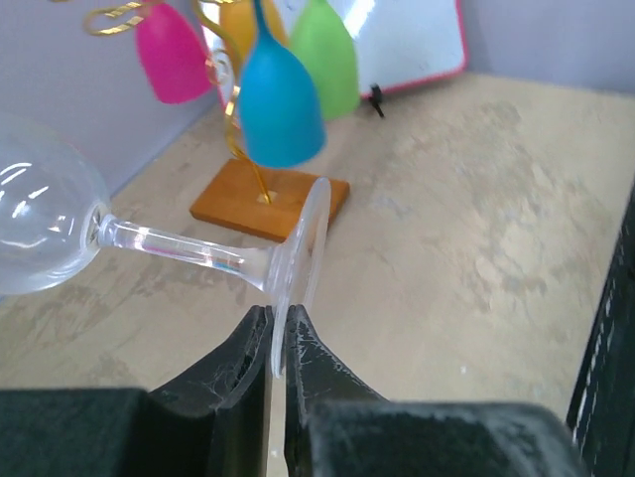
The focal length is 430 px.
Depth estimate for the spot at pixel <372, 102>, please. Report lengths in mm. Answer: 739 mm
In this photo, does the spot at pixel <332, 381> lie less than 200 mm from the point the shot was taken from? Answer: Yes
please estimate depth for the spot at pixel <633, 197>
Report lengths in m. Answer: 0.542 m
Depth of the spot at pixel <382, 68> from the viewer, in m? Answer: 0.718 m
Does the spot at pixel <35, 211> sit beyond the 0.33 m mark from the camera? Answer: No
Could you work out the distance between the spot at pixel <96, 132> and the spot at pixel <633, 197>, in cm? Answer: 77.9 cm
